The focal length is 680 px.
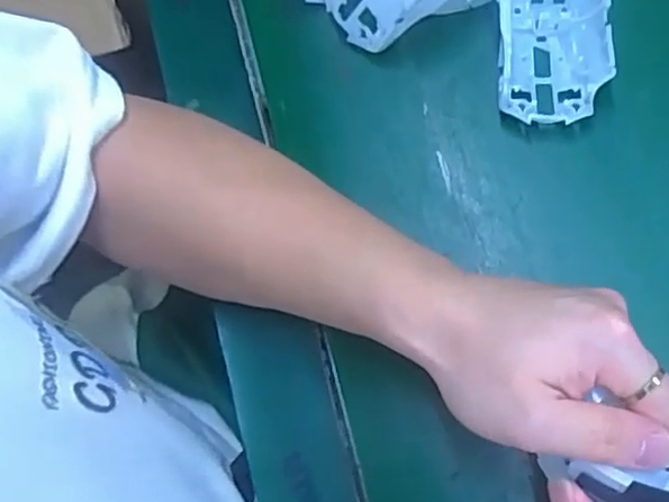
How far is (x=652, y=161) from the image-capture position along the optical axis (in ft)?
1.210

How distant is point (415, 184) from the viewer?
39.6 centimetres

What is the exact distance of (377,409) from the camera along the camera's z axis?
1.228ft

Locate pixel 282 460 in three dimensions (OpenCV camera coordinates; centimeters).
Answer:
(-2.5, 11.1, 36.9)

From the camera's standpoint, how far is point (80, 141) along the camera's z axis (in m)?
0.336

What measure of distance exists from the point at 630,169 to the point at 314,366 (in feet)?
0.699

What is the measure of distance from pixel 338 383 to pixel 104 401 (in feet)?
0.428

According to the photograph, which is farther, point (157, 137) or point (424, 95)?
point (424, 95)

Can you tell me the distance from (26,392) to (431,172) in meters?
0.227

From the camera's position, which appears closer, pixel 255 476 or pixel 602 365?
pixel 602 365

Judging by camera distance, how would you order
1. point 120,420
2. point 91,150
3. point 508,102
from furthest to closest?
point 508,102
point 91,150
point 120,420

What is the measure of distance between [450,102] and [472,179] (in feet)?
0.160

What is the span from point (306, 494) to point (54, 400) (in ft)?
0.460

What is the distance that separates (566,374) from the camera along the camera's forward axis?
0.254 metres

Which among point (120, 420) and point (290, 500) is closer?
point (120, 420)

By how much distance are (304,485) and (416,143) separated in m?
0.201

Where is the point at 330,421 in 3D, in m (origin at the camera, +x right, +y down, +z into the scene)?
(0.000, 0.092, 0.372)

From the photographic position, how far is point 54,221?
346mm

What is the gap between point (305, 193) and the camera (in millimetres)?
330

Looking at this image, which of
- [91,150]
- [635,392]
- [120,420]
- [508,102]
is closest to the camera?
[635,392]

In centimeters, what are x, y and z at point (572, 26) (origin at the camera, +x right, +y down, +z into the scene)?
(14.3, -13.5, 39.3)

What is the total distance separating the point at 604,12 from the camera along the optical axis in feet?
1.231

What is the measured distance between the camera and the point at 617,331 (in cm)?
25.1
